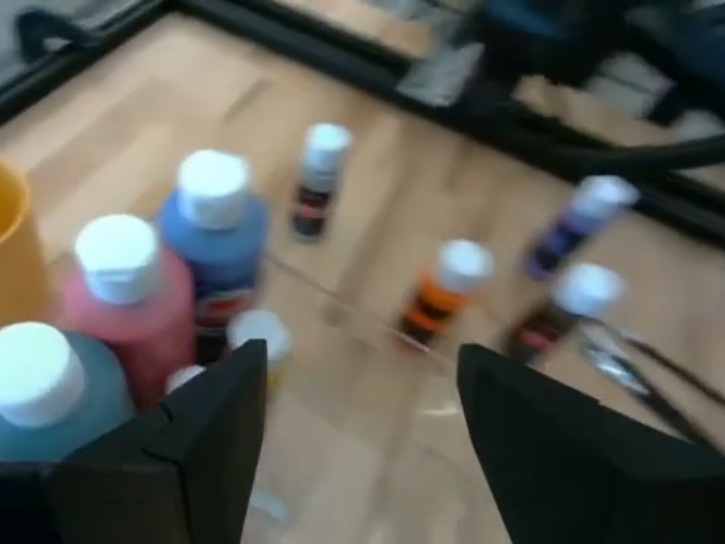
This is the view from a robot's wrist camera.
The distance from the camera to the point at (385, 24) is 62cm.
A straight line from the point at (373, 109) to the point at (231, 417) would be 49cm long.
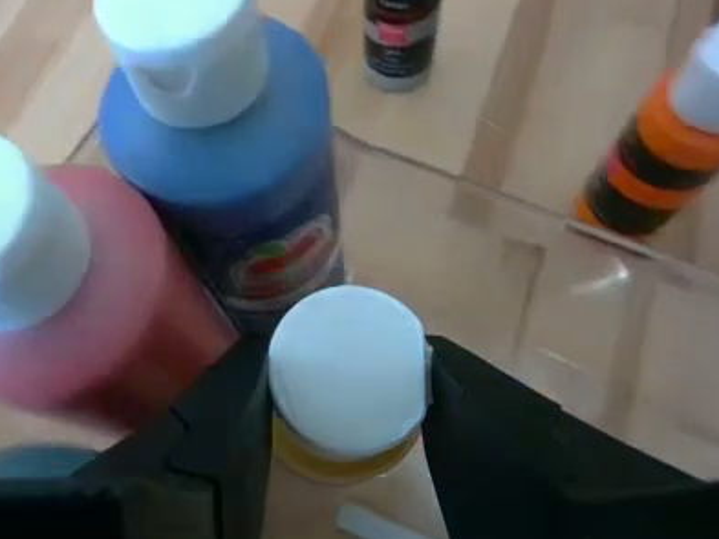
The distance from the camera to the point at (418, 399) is 9cm.
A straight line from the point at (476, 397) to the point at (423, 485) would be 15cm long.
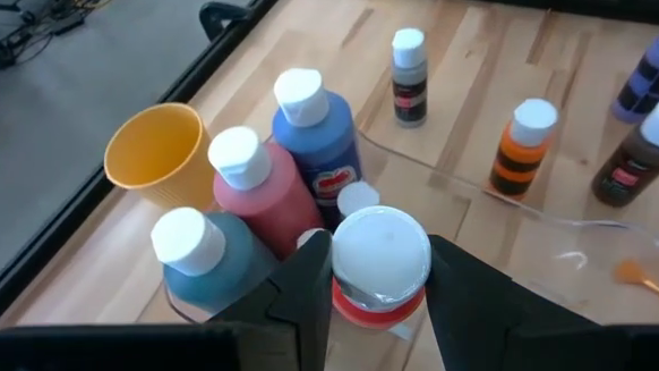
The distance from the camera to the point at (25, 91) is 212cm.
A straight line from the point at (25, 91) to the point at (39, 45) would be 42cm long.
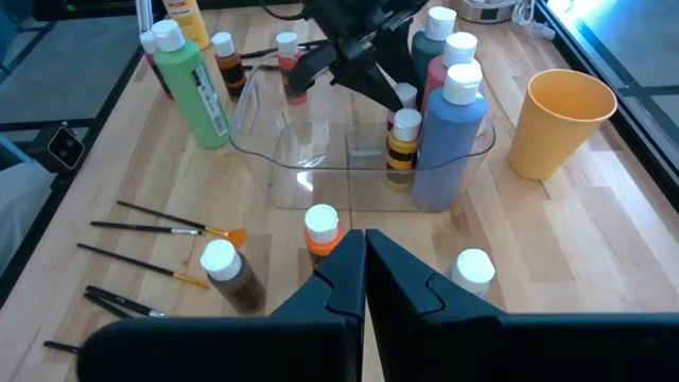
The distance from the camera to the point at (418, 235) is 38cm.
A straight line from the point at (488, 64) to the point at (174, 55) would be 46cm long.
